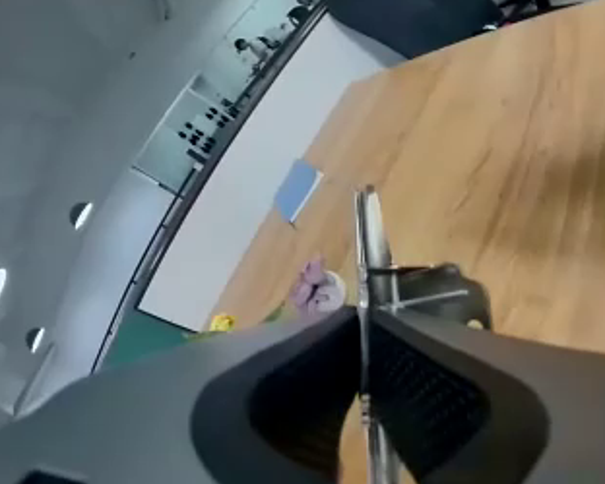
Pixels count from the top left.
> What's the z-distance of the spot at pixel (156, 99) from the camera, in mm? Leave out the unit.
4584
> How much distance separates the camera from the spot at pixel (336, 223), in mm? Leave out the unit.
558
> please estimate depth for the spot at pixel (218, 26)
(Unit: mm) Leave out the unit.
4309
> Quick one: depth of the spot at pixel (251, 184), in mm? Leave out the unit.
863
> What's the z-distance of the spot at pixel (212, 175) from the camera, in mm? Leave out the unit.
820
> Which of the spot at pixel (156, 64) and the spot at pixel (260, 241) is at the greater distance from the camera?
spot at pixel (156, 64)
> What's the 3D distance the spot at pixel (260, 241) to the spot at pixel (218, 26), in mm? Leave out the unit.
5352
